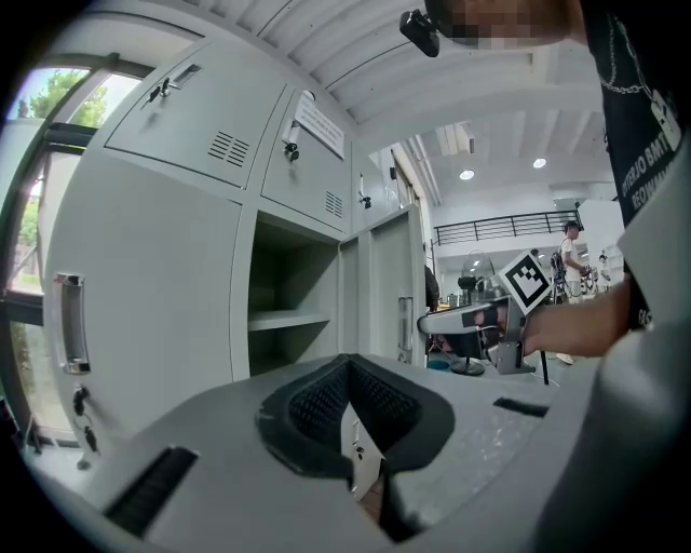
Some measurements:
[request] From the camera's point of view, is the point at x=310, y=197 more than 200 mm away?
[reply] Yes.
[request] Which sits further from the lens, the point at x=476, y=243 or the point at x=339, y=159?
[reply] point at x=476, y=243
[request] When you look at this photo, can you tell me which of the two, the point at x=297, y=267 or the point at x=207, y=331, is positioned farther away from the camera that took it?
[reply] point at x=297, y=267
